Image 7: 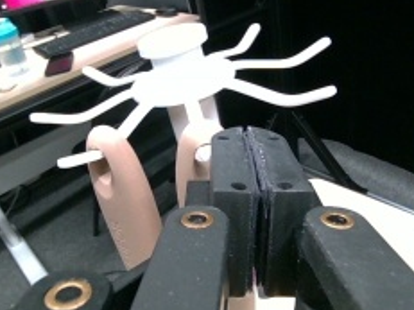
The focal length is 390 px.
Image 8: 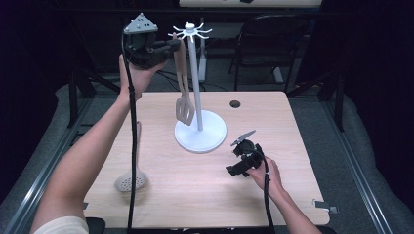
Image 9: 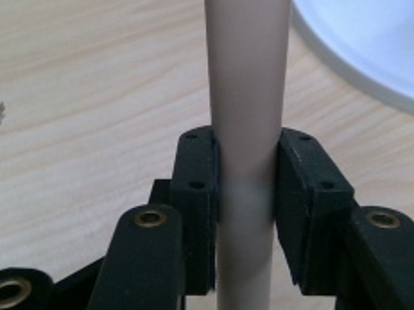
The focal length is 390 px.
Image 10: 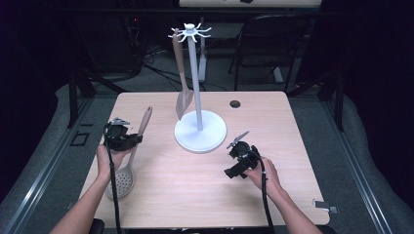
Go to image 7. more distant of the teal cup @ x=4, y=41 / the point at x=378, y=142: the point at x=378, y=142
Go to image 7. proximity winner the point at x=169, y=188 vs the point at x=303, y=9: the point at x=303, y=9
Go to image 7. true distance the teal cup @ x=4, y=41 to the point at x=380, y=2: 3.8ft
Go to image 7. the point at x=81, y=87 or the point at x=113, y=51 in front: the point at x=81, y=87
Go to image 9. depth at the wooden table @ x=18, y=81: 0.7ft
